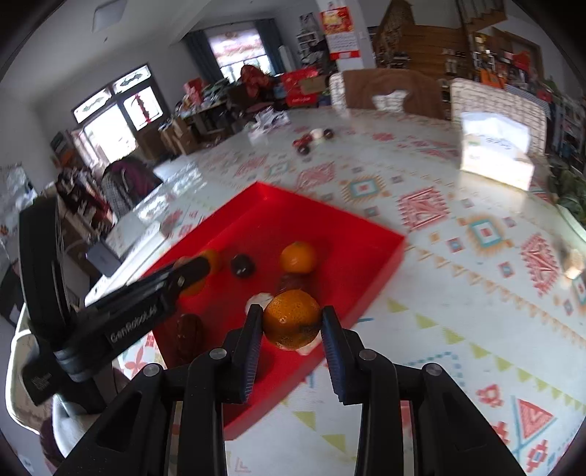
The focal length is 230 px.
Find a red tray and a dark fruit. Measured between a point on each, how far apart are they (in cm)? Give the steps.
Red tray: at (359, 253), depth ≈ 22.6 cm
Dark fruit: at (243, 266), depth ≈ 23.5 cm
Difference across the image ≈ 12.2 cm
Depth difference = 23.5 - 22.6 = 0.9 cm
Straight-line distance = √(difference across the image² + depth difference²) = √(12.2² + 0.9²) = 12.2 cm
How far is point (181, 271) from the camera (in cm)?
15.4
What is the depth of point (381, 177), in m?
0.310
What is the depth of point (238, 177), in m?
0.444
